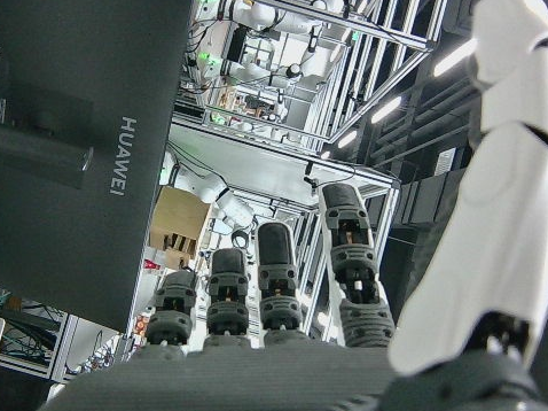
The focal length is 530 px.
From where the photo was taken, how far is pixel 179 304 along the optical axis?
7.97 inches

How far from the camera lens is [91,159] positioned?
26.65 inches

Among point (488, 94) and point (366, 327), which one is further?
point (366, 327)

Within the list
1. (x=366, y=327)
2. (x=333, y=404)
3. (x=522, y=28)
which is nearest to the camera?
(x=333, y=404)

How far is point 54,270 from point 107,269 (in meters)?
0.084

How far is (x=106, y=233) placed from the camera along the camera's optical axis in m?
0.720

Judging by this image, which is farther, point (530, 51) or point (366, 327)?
point (366, 327)

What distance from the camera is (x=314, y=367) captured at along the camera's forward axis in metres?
0.088

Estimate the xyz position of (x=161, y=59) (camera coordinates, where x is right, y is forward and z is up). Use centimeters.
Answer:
(-13.7, 64.0, 17.7)

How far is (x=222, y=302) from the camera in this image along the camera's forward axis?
0.218 metres

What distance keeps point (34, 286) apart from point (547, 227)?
0.807 metres

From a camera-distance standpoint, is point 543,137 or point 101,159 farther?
point 101,159

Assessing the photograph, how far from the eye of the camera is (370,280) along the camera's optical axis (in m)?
0.189

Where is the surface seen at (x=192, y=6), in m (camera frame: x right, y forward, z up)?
(-0.095, 0.613, 0.230)

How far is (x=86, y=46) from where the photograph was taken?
638 mm

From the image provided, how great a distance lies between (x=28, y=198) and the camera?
71.9 centimetres

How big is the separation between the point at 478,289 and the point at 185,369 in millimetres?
47

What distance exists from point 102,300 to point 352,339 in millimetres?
660

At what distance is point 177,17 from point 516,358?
62.2 cm

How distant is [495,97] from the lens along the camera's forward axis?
0.094 metres

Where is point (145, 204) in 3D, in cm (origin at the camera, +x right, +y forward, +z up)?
(-17.2, 70.0, 0.1)

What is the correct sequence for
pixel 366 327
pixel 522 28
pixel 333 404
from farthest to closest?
pixel 366 327
pixel 522 28
pixel 333 404

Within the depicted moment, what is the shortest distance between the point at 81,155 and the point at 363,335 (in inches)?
21.54
